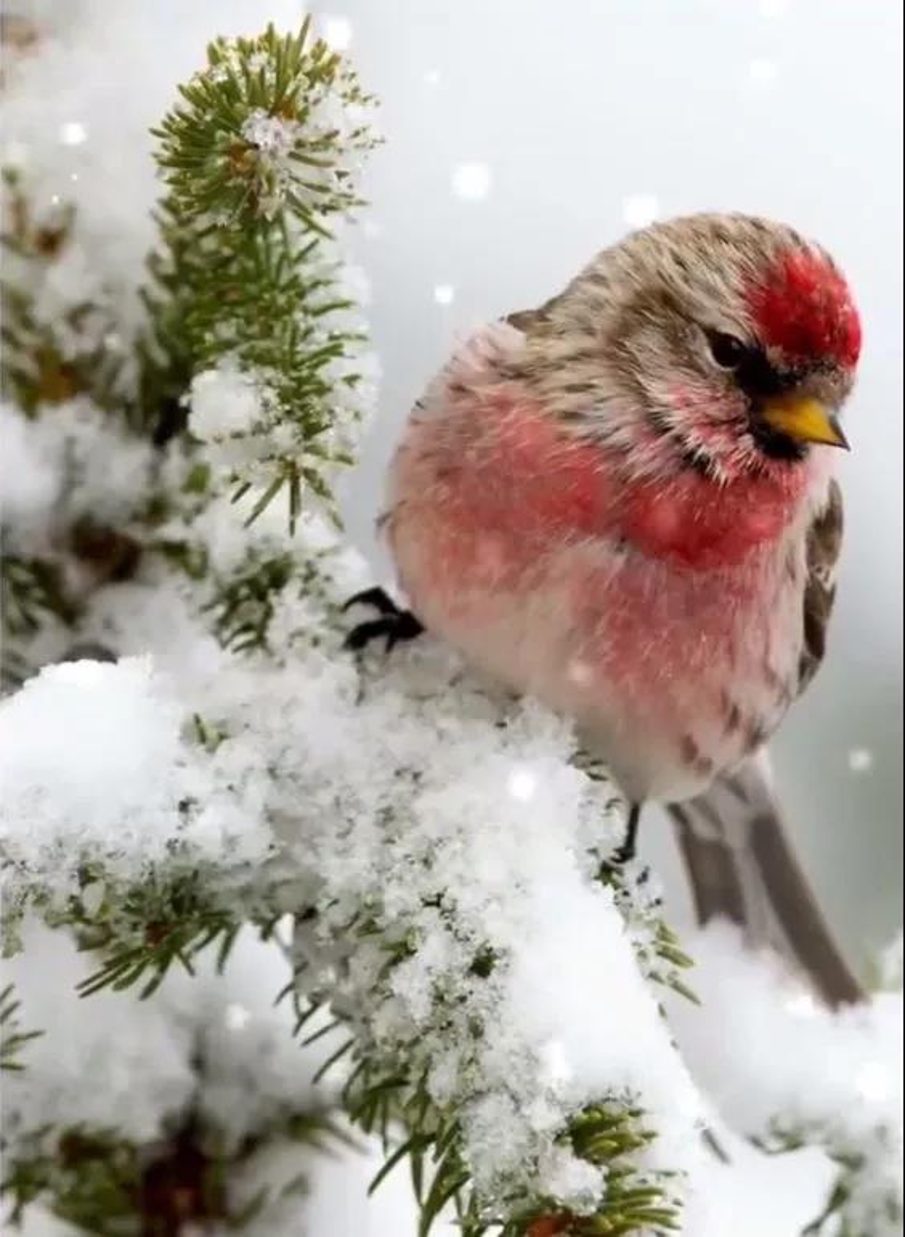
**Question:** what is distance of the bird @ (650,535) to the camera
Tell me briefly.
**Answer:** The z-distance from the camera to the bird @ (650,535) is 30.7 cm.

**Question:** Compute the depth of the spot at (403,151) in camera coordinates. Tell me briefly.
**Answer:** The spot at (403,151) sits 32.0 cm from the camera.

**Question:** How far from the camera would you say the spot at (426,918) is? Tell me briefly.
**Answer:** Looking through the camera, the spot at (426,918) is about 26.1 cm away.

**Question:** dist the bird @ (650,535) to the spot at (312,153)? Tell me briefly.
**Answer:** Taking depth into account, the bird @ (650,535) and the spot at (312,153) are 7.8 cm apart.

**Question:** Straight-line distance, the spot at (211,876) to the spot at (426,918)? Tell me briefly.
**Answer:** Measured point to point, the spot at (211,876) and the spot at (426,918) are 2.5 cm apart.

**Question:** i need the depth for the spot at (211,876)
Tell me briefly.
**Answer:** The z-distance from the camera to the spot at (211,876) is 26.4 cm.

